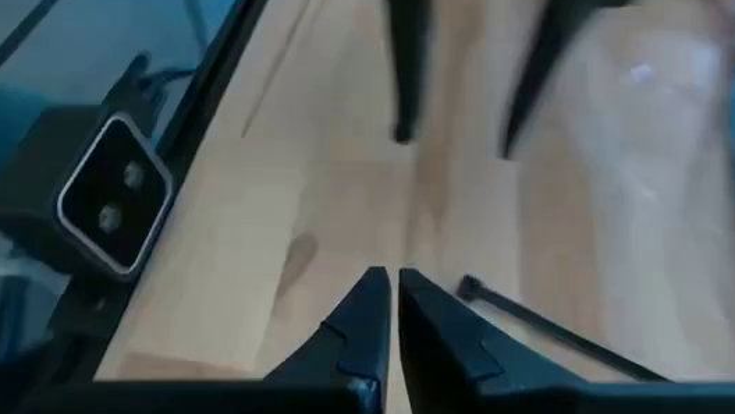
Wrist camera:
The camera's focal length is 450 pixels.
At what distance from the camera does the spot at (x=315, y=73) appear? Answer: Roughly 23.4 centimeters.
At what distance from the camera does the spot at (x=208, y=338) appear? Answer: Roughly 15.6 centimeters.
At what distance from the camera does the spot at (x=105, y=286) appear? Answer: Roughly 16.1 centimeters.
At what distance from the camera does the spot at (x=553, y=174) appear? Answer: Roughly 19.5 centimeters.
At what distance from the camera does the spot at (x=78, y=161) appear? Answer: Roughly 13.3 centimeters.
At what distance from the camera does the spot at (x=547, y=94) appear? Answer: Roughly 22.3 centimeters.
